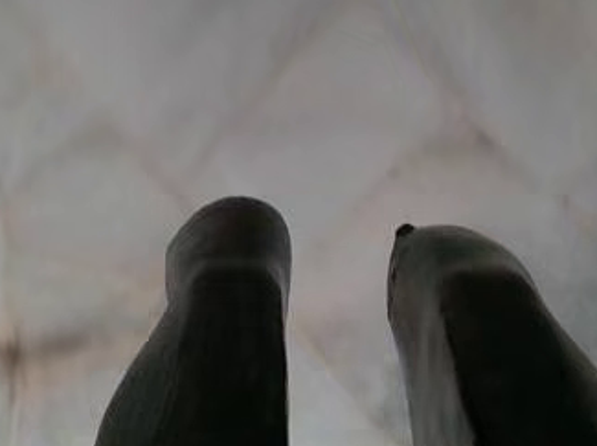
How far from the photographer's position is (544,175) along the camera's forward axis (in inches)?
26.25

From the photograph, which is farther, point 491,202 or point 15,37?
point 15,37

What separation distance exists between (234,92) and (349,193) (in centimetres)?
15.4

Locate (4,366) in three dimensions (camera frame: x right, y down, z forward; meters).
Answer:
(-0.285, 0.138, 0.725)

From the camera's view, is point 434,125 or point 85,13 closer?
point 434,125

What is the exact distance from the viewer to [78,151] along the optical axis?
745mm

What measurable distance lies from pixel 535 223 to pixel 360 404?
0.221 meters

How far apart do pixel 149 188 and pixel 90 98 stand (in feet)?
0.401

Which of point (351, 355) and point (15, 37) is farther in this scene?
point (15, 37)

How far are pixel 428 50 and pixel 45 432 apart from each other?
20.01 inches

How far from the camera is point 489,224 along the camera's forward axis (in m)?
0.668

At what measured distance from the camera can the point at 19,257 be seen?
29.05 inches

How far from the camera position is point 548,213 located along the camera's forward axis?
66.3 cm

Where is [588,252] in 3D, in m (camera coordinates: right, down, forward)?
(0.251, 0.024, 0.656)

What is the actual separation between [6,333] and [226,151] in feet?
0.919

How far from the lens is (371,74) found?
70.0 cm

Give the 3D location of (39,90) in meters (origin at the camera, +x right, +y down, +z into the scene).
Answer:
(-0.273, -0.140, 0.771)

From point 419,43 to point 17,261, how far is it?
44.7 cm

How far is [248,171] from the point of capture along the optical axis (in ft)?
2.320

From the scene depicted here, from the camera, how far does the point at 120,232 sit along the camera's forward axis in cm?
72.0

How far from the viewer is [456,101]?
2.242ft
